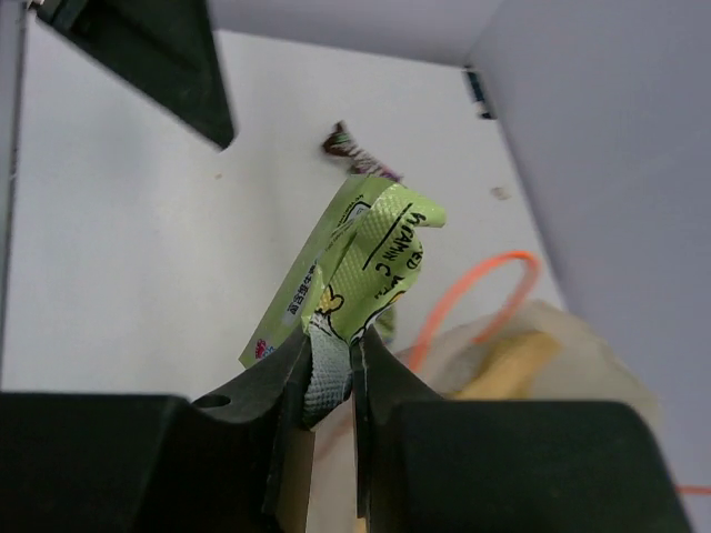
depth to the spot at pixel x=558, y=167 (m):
0.66
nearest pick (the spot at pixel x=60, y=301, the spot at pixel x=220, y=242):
spot at pixel x=60, y=301
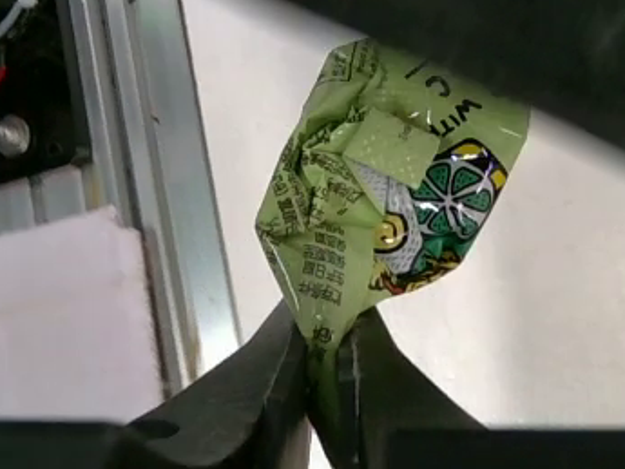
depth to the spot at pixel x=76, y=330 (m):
0.35
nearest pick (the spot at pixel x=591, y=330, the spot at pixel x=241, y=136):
spot at pixel x=591, y=330
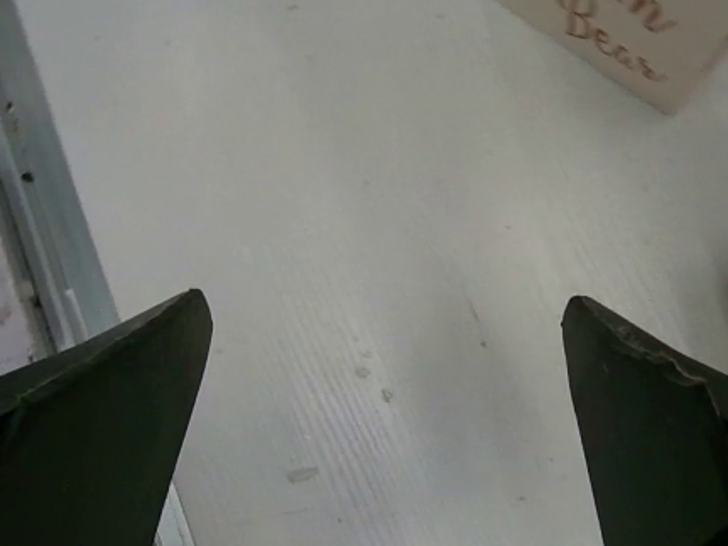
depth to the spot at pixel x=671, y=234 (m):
0.28
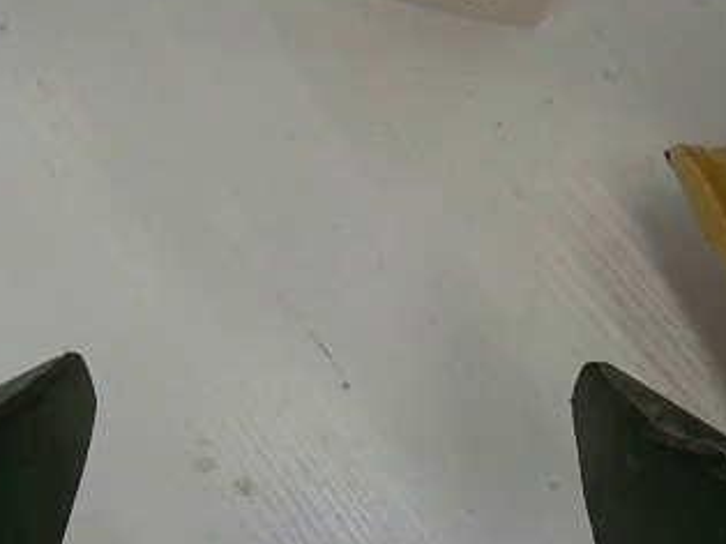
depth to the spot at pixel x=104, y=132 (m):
0.32
